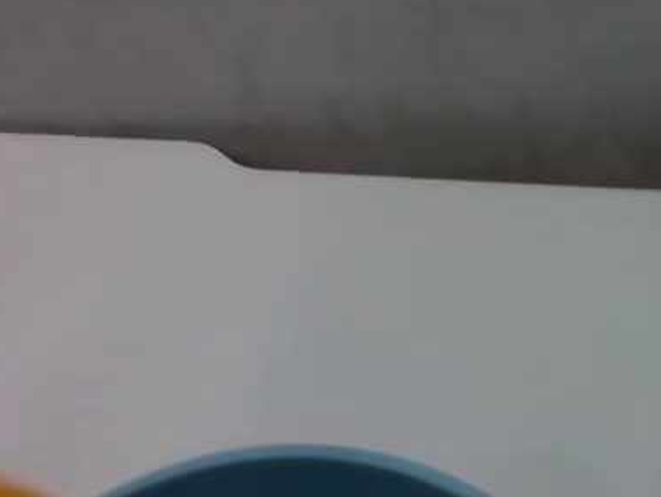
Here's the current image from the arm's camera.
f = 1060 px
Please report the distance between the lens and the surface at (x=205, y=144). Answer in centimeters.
65.8 centimeters.
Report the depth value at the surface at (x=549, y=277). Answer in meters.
0.475 meters.
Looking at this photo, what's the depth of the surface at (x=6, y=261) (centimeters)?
59.8 centimeters.
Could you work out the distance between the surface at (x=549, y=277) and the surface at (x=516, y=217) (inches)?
2.1 inches.
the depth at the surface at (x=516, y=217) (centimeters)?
51.9 centimeters.
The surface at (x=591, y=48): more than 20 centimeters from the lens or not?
Yes.
